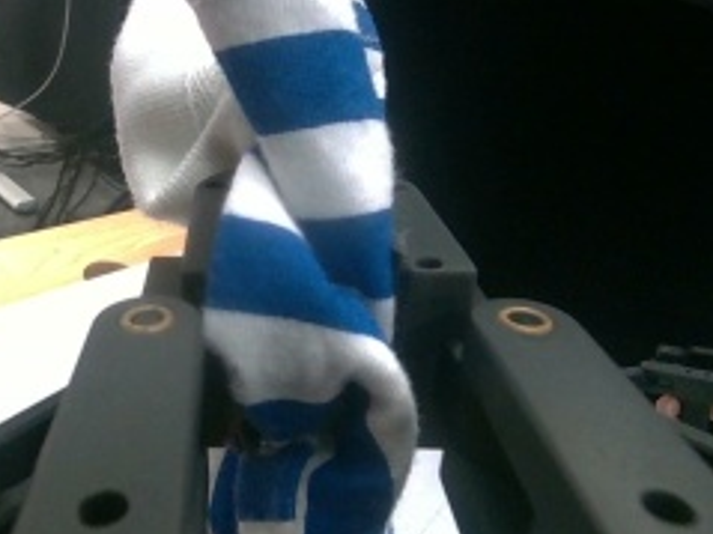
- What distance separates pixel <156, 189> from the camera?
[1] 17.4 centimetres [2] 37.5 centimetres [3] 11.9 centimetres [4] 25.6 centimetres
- [3]
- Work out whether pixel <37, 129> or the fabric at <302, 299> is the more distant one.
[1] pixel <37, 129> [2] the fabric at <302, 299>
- [1]
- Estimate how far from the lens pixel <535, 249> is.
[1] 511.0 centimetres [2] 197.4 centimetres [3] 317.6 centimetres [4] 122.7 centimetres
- [4]
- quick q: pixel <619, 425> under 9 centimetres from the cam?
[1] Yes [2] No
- [1]
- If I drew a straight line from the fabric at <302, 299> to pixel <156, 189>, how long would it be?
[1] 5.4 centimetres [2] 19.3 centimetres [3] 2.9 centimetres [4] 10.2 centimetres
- [1]
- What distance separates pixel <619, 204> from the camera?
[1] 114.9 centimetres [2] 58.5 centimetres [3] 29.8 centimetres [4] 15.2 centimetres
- [1]
